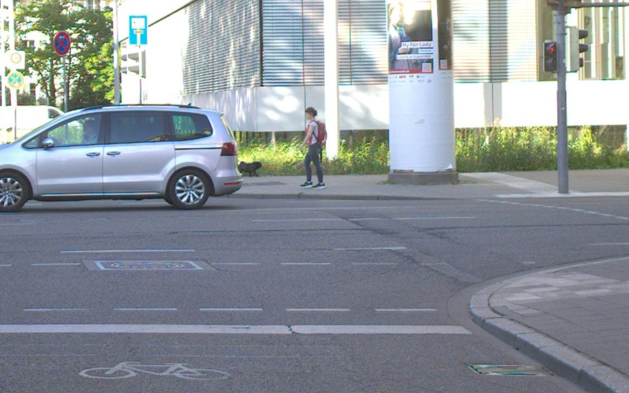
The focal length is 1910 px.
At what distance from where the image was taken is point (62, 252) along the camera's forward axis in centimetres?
2074

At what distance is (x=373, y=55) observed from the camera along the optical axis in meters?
49.8

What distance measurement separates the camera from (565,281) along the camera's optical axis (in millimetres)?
17474

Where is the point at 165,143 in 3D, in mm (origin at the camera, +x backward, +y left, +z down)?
(-30630, 2401, -844)

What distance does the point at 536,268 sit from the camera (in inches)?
748

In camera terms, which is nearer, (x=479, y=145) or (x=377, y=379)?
(x=377, y=379)

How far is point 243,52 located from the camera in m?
56.6

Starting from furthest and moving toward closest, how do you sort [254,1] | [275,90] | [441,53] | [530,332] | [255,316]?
[254,1], [275,90], [441,53], [255,316], [530,332]

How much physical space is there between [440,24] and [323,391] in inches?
1107

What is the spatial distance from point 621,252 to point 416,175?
18.1 metres

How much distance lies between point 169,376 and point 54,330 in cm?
240

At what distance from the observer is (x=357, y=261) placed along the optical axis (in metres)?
19.8

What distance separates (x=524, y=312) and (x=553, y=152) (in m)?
28.2

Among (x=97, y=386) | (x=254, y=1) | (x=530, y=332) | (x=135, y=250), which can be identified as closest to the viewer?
(x=97, y=386)

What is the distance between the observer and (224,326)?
14170mm

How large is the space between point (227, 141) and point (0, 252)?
10.3m

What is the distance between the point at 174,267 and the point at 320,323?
4.47m

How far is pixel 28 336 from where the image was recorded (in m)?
13.3

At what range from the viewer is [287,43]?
4943cm

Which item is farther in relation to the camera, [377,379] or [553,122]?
[553,122]

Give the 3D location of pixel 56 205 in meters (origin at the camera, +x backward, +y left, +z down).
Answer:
(-30.42, 4.13, 0.15)

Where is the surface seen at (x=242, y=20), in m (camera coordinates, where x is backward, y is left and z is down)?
(-55.85, 2.12, -5.15)

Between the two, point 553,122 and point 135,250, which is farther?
point 553,122
